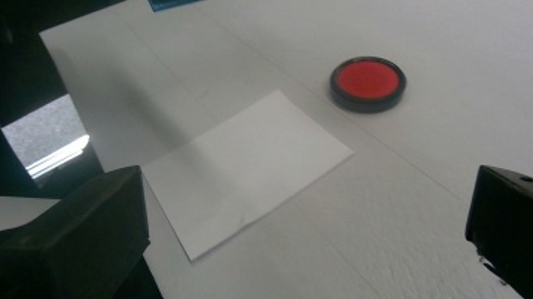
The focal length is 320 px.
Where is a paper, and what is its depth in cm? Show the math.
Position in the image: (249, 170)
Opposite edges: (165, 214), (321, 126)
Size in pixels = sqrt((321 - 165)^2 + (214 - 126)^2) = 179 px
True size ≈ 14.7 cm
Distance = focal length * true size / size in pixels = 320 * 14.7 / 179 = 26.3 cm
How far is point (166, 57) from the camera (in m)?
0.382
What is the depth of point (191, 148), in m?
0.286
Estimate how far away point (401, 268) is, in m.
0.202
